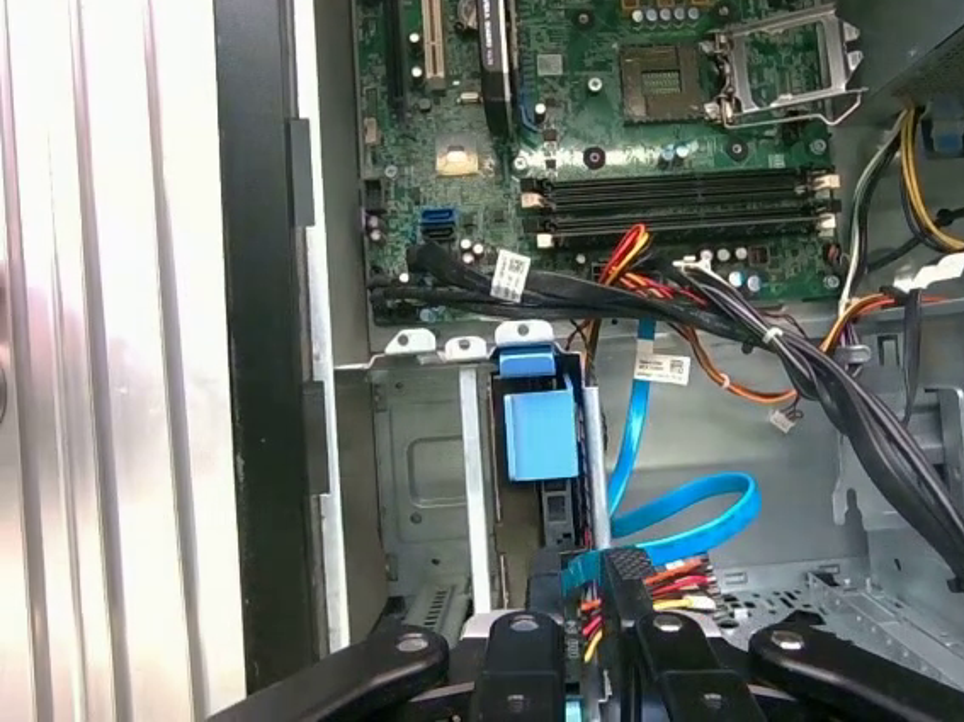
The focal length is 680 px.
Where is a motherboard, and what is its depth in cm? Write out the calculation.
Position in the image: (584, 75)
Edge pixels: (361, 104), (806, 104)
Size in the image = 806 - 361 = 445 px
Actual size ≈ 22.9 cm
Depth = focal length · actual size / size in the image = 680 · 22.9 / 445 = 35.0 cm
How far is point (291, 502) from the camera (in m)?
0.183
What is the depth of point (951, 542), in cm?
22.9
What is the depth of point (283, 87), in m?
0.189
